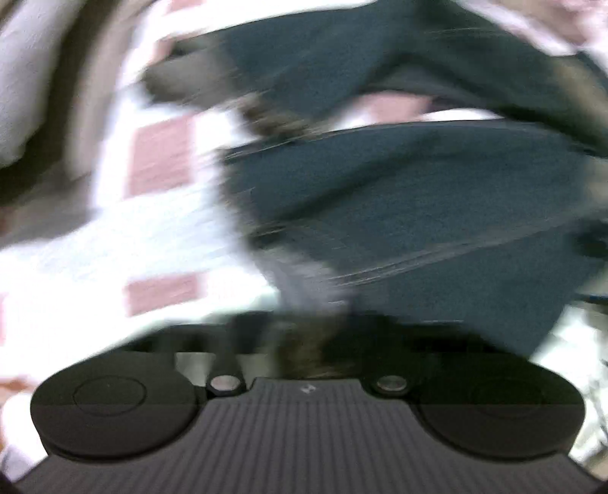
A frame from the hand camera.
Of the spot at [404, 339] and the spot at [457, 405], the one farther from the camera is the spot at [404, 339].
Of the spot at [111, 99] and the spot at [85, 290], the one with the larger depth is the spot at [111, 99].
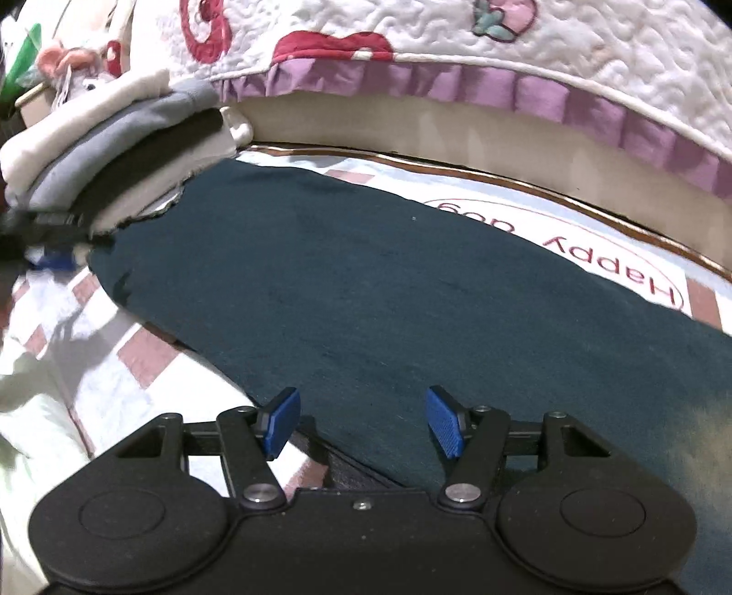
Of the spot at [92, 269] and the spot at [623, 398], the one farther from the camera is the spot at [92, 269].
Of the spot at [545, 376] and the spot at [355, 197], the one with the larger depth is the spot at [355, 197].
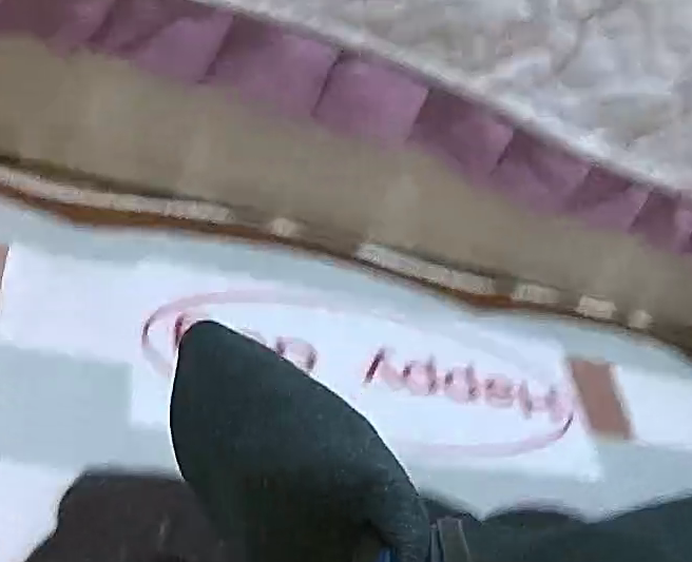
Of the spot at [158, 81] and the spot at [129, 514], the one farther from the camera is the spot at [158, 81].
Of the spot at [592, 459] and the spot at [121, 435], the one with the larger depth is the spot at [592, 459].
